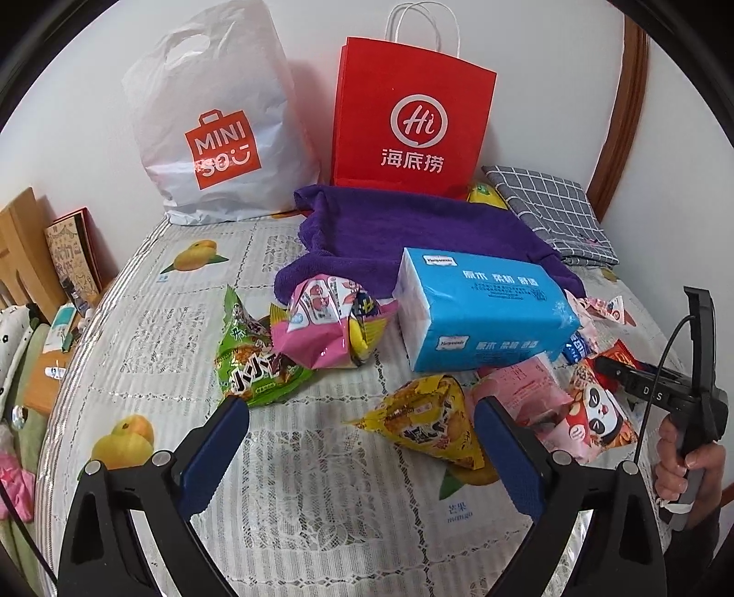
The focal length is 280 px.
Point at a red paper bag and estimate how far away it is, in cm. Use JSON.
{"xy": [411, 113], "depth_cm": 31.2}
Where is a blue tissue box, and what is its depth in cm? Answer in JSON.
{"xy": [467, 312], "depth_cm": 18.0}
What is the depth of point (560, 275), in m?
0.309
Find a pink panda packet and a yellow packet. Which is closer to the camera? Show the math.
Pink panda packet: at (332, 324), depth ~ 15.4 cm
Yellow packet: at (424, 417), depth ~ 13.2 cm
Depths: 13.2 < 15.4
Closer: yellow packet
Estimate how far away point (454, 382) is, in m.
0.144
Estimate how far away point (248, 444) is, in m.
0.154
